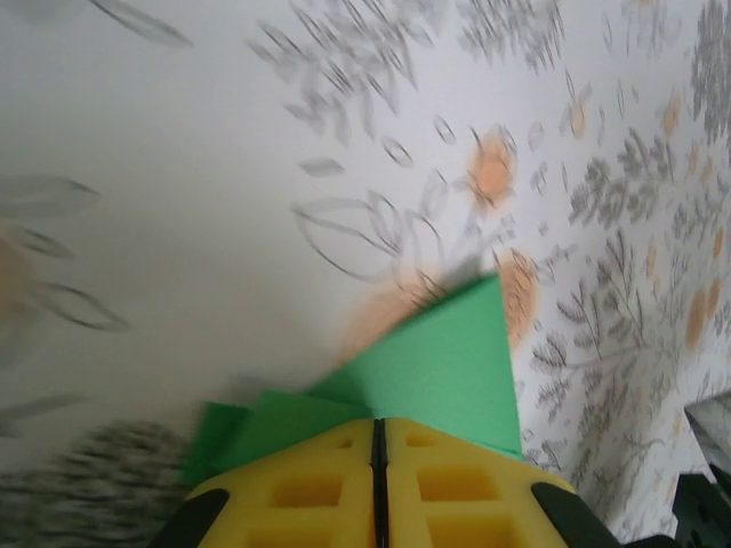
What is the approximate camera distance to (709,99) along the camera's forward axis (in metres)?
0.232

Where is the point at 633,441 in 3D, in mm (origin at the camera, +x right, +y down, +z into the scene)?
(133, 84, 222)

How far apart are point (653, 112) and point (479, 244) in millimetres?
127

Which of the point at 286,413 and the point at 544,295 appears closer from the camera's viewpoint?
the point at 286,413

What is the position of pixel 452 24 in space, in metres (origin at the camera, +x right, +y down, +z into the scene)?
(0.018, -0.055, 0.097)

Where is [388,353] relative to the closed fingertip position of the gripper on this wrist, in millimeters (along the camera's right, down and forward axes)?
(2, -18, 2)

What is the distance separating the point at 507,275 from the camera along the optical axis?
124 millimetres

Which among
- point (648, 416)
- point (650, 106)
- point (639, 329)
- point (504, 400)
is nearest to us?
point (504, 400)

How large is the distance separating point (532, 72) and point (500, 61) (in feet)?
0.050

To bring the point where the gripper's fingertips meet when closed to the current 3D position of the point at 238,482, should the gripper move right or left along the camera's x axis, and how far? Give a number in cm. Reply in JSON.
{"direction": "left", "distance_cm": 2.1}

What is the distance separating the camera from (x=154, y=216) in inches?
2.44

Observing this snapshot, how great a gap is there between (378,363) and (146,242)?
2.03 inches

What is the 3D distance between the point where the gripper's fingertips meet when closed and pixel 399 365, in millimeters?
16

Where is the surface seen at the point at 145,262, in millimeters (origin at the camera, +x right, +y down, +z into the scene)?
(-31, -2, 62)

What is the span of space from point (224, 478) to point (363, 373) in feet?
0.113

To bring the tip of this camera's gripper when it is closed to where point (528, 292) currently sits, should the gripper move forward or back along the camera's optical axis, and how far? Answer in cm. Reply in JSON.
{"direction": "forward", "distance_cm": 3.9}

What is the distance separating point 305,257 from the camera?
80 mm

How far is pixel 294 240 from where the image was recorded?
0.077 metres

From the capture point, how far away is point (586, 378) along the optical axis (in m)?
0.171

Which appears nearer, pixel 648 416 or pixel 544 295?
pixel 544 295

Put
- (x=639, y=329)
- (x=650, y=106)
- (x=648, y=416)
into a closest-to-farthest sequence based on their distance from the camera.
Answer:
1. (x=650, y=106)
2. (x=639, y=329)
3. (x=648, y=416)

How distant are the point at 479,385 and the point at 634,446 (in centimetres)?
16.3

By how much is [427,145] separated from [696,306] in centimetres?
25.9

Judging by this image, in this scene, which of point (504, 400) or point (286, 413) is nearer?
point (286, 413)

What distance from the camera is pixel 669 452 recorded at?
0.275 meters

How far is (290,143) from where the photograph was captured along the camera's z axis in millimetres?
74

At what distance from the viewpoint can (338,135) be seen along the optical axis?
81mm
